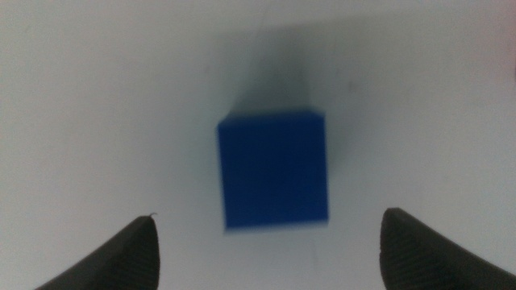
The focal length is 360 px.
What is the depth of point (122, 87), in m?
0.212
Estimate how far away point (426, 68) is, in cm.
20.6
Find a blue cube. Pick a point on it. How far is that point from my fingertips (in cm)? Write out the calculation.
Where the fingertips would meet: at (269, 240), depth ~ 11.9 cm
Blue cube: at (271, 144), depth ~ 17.2 cm
Forward = object depth - fingertip depth = 17.2 - 11.9 = 5.3 cm
Right of the fingertips ~ 0.2 cm
Down from the fingertips ~ -3.1 cm
Straight-line distance = sqrt(forward**2 + right**2 + down**2) = sqrt(5.3**2 + 0.2**2 + (-3.1)**2) = 6.1 cm
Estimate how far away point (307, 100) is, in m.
0.213
